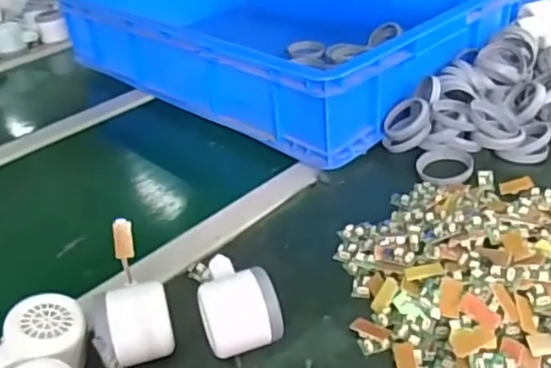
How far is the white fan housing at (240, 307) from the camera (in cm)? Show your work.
Edges: (214, 275), (240, 354)
Real size ≈ 6.6 cm
Size in the image = sqrt((240 - 214)^2 + (354 - 275)^2) = 83 px
Focal length ≈ 610 px
Distance = focal length * real size / size in the image = 610 * 6.6 / 83 = 48.5 cm
